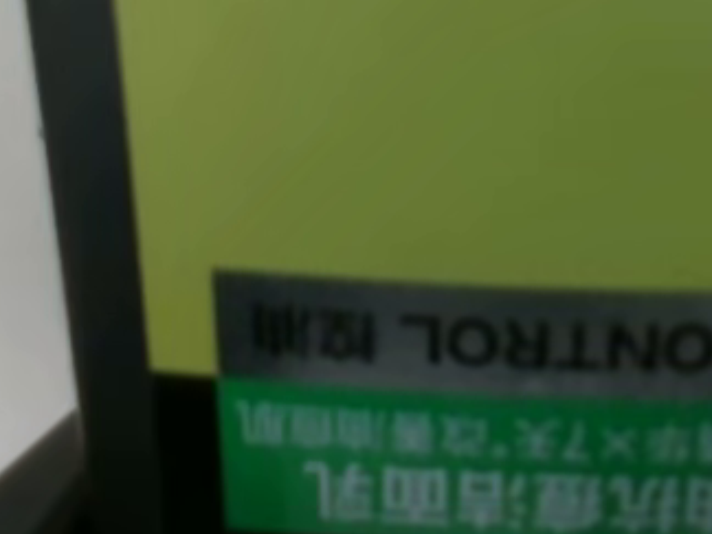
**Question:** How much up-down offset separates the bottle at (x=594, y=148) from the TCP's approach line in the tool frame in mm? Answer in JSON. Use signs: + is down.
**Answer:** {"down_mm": -42}

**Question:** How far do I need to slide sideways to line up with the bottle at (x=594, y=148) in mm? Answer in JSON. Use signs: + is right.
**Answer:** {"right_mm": 2}

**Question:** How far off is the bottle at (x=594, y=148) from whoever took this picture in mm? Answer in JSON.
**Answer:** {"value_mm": 80}

